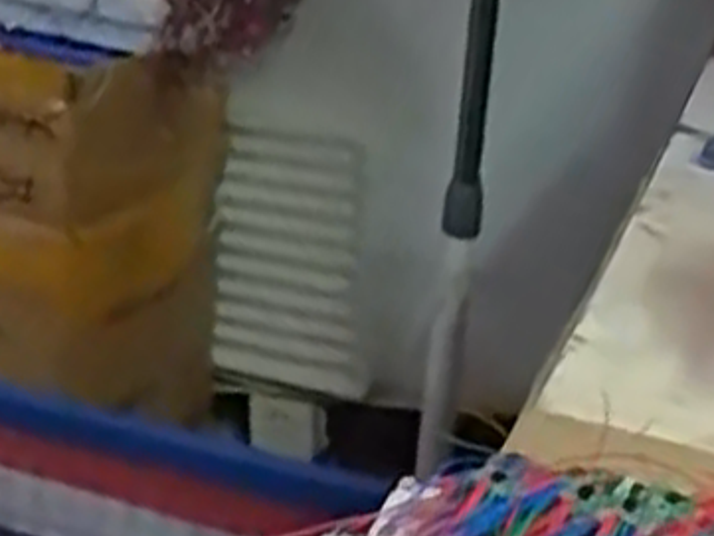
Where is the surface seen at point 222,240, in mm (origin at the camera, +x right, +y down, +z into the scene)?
(-185, -38, 1860)

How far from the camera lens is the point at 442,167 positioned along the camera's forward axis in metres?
1.53

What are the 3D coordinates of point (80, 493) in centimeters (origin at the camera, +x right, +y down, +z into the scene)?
(-23.4, 19.0, 114.0)

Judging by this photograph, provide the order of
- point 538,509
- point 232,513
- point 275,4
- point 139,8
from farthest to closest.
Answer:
point 275,4 → point 139,8 → point 232,513 → point 538,509

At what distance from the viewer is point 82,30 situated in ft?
4.89

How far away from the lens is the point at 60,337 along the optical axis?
60.99 inches

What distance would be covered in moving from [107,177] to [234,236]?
38.3cm

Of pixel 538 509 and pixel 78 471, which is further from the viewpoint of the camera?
pixel 78 471

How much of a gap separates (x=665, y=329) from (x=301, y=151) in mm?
1073

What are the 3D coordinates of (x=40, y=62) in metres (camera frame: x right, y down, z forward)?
(-0.338, -0.220, 1.410)

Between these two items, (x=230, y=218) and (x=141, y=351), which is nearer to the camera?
(x=141, y=351)

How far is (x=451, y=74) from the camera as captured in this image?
4.721 ft

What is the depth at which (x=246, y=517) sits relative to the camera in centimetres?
108.5

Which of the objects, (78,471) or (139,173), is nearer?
(78,471)

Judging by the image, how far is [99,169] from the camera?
4.904ft

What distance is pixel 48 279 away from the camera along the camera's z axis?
1.53m

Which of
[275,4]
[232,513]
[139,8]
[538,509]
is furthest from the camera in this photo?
[275,4]

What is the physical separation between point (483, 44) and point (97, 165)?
0.45 metres

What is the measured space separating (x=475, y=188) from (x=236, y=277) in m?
0.47

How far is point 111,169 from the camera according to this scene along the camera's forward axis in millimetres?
1487

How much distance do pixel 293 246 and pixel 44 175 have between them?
1.502 feet

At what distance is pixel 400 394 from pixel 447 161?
1.160 ft

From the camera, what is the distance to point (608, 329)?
68.4 cm
